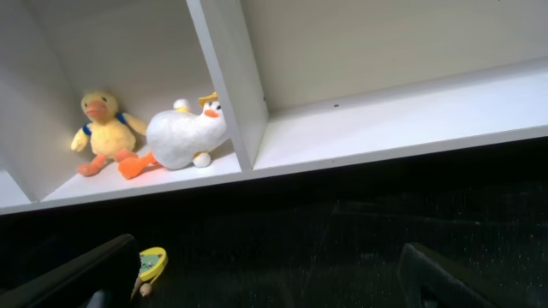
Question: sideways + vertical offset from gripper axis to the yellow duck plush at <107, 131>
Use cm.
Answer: Shift 26.6 cm left and 9.9 cm down.

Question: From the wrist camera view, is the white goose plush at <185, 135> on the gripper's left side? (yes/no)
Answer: yes

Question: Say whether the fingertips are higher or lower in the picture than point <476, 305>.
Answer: The fingertips are higher in the picture.

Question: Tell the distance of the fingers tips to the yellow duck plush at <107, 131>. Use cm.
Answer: Estimated at 43.2 cm.

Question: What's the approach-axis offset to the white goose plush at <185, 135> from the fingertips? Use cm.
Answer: 23.7 cm more.

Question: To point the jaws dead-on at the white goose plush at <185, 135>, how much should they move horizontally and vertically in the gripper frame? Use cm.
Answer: Move the gripper 11.1 cm left and 6.5 cm down.

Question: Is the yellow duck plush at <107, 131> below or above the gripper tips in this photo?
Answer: The yellow duck plush at <107, 131> appears above the gripper tips in the photo.

